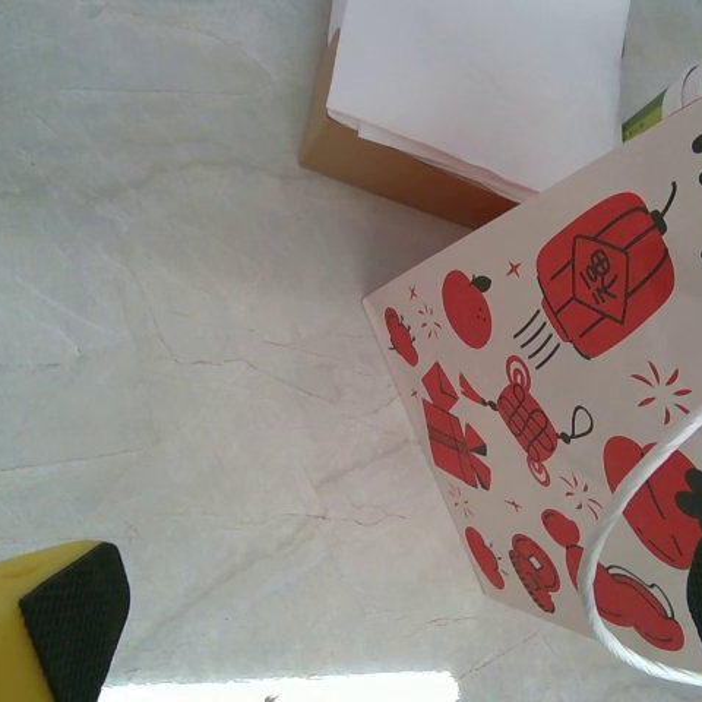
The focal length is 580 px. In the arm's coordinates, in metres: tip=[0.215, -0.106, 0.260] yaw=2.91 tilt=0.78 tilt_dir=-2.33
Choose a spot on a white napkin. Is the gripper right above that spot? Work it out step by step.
White napkin: at (496, 91)
Spot straight below the gripper: (201, 502)
Error right in the picture ≈ 0.150 m
Error up in the picture ≈ 0.247 m
Picture right, in the arm's axes = (cos(yaw), sin(yaw)) = (cos(2.91), sin(2.91)) = (-0.973, 0.230)
Picture up, in the arm's axes = (-sin(yaw), cos(yaw)) = (-0.230, -0.973)
Move = error right × picture right + error up × picture up = 0.150 × (-0.973, 0.230) + 0.247 × (-0.230, -0.973) = (-0.203, -0.206) m
Target = tip + move = (0.215, -0.106) + (-0.203, -0.206) = (0.012, -0.312) m
Distance to move = √((-0.203)² + (-0.206)²) = 0.289 m
Lined up (within 0.02 m)? 0.289 ≥ 0.02, so no
